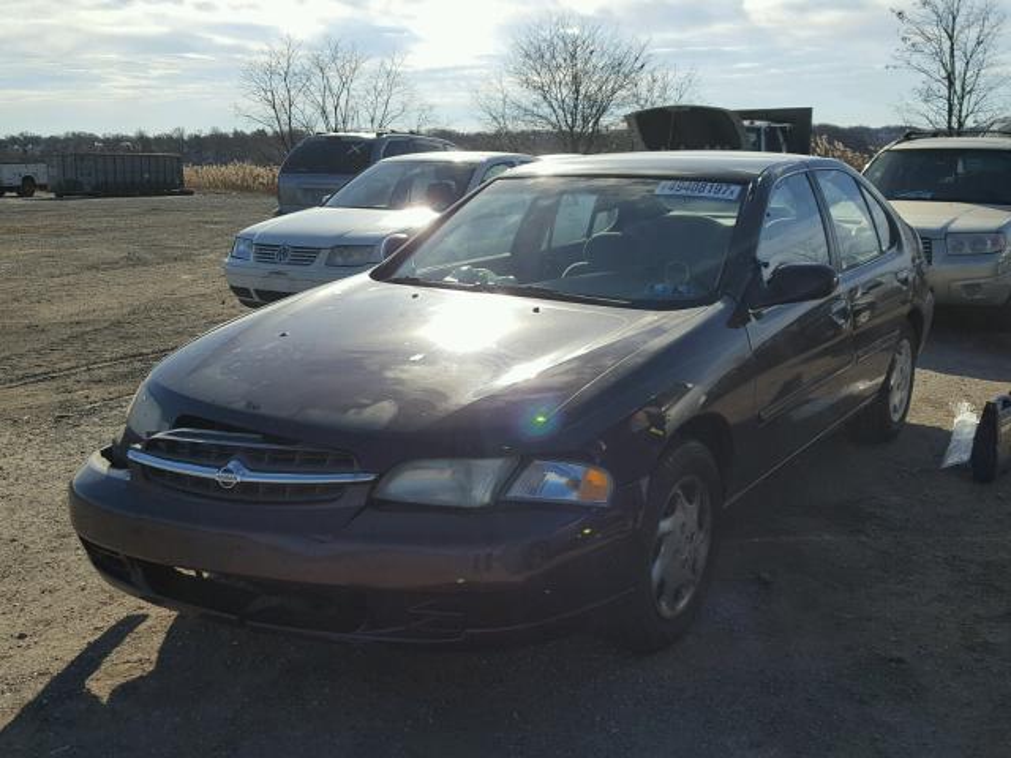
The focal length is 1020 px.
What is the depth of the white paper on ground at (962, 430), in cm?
579.3
